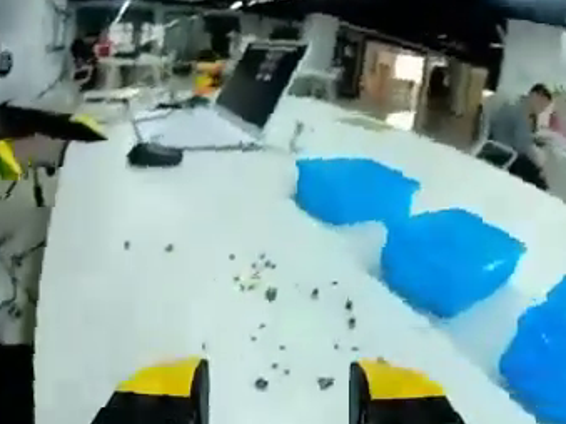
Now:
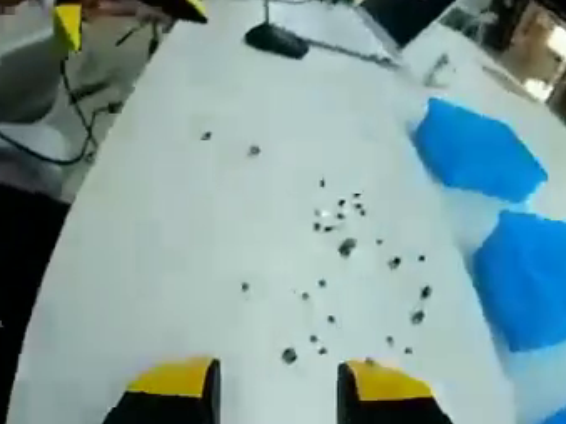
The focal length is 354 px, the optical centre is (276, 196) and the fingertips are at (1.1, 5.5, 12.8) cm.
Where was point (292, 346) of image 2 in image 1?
[260, 376]
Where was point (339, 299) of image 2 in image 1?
[282, 332]
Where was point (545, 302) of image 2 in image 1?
[453, 272]
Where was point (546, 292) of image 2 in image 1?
[451, 265]
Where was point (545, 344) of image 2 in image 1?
[473, 302]
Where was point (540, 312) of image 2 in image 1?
[452, 281]
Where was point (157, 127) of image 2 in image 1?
[84, 249]
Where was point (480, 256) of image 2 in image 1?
[382, 264]
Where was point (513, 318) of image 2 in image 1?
[429, 294]
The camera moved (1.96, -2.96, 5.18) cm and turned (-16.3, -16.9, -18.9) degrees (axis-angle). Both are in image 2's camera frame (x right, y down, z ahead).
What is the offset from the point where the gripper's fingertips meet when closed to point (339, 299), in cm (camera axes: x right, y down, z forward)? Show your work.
Same point in image 1: (282, 332)
Lens distortion: small
Without the rotation = (282, 332) rotated by (16.3, 16.9, 18.9) degrees = (357, 241)
Parallax in y = 241 - 299 = -58 px
Pixels from centre = 241 - 196 = 45 px
Depth = (focal length · move down - pixels from centre · move ahead) / parallax = (354 · (-2.96) - 45 · 5.18) / (-58) = (-1047.84 - 233.1) / (-58) = -1280.94 / (-58) = 22.1 cm
Right of the camera ≈ 4.1 cm
Down from the camera ≈ 6.7 cm
From the fingertips = (right, down, depth) - fingertips = (4.1, 6.7, 22.1) - (1.1, 5.5, 12.8) = (3.0, 1.2, 9.3) cm
Between the fingers? no
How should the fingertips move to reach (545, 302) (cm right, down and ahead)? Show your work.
Same point in image 1: (453, 272)
Lens distortion: too large to triangulate
Depth ≈ 20.3 cm
Right of the camera ≈ 20.4 cm
Down from the camera ≈ 8.1 cm
From the fingertips = (right, down, depth) - fingertips = (20.4, 8.1, 20.3) - (1.1, 5.5, 12.8) = (19.3, 2.6, 7.5) cm
Between the fingers? no
